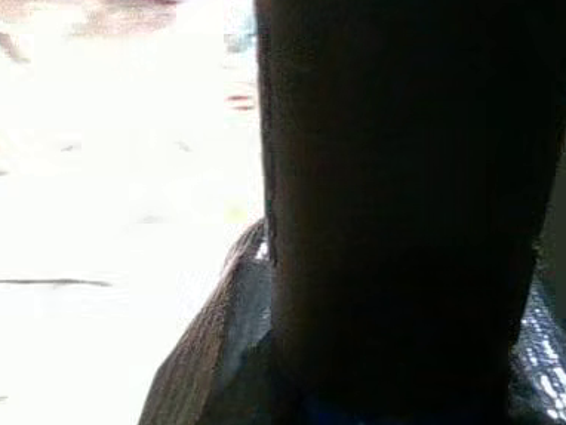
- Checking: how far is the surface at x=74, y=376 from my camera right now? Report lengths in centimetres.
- 95.3 cm.
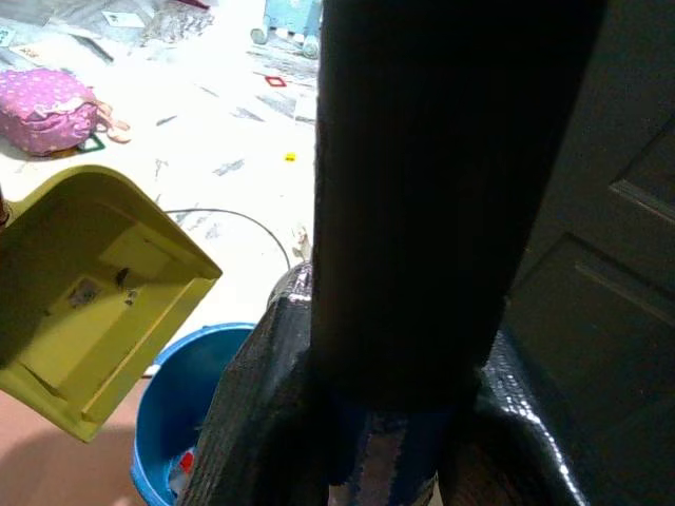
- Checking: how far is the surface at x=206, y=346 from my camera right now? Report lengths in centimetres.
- 67.0 cm.
